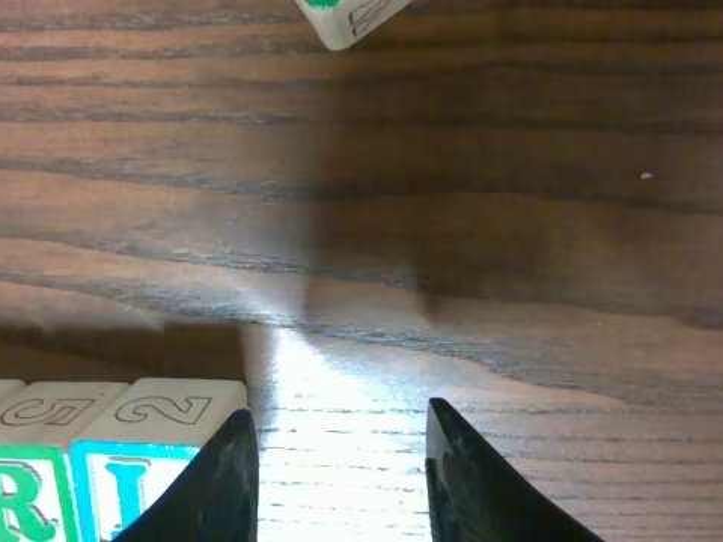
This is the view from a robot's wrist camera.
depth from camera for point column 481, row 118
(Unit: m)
0.109 meters
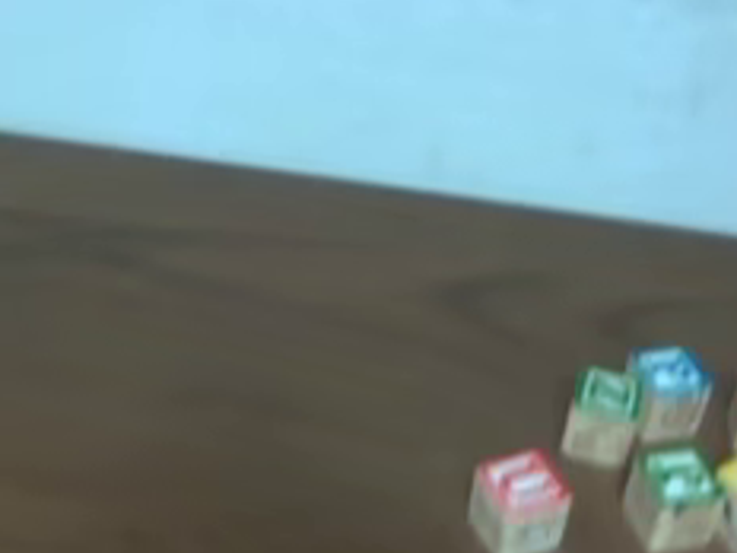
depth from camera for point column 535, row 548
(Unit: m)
0.420 meters
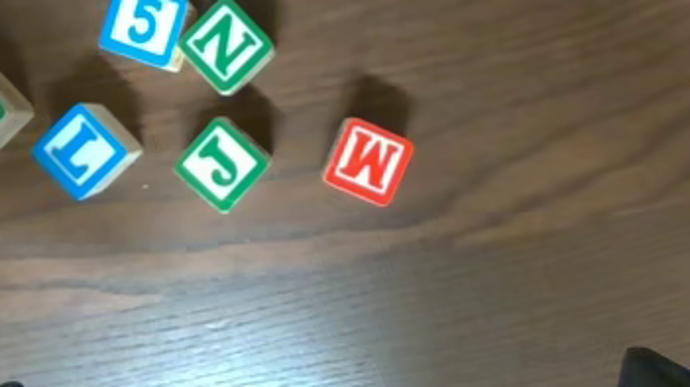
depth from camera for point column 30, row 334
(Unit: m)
0.300 meters
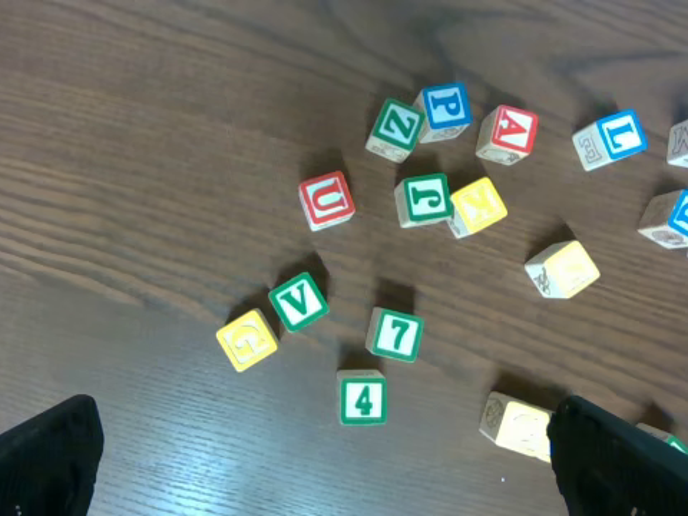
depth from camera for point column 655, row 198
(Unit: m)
0.360 meters
